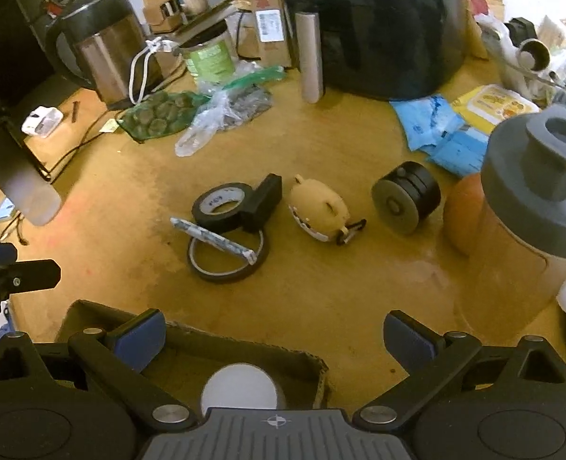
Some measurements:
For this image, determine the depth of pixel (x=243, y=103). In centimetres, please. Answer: around 53.0 cm
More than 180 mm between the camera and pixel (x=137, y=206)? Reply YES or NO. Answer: YES
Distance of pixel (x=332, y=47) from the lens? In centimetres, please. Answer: around 45.4 cm
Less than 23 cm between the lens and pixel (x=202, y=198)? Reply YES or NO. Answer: NO
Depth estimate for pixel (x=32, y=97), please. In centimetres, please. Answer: around 321.7 cm
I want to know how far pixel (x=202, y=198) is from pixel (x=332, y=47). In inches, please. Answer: around 11.1 in
